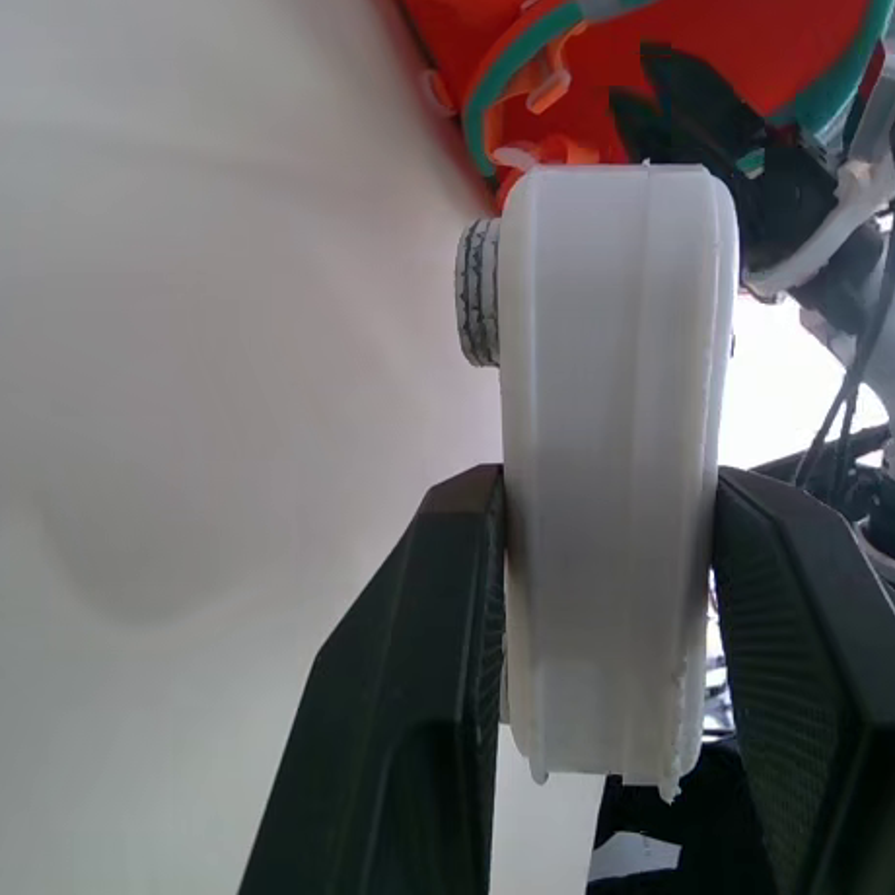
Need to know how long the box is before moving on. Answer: Looks like 3.0 inches.
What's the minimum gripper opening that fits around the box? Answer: Approximately 0.9 inches.
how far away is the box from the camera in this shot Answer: Maybe 3.2 inches.
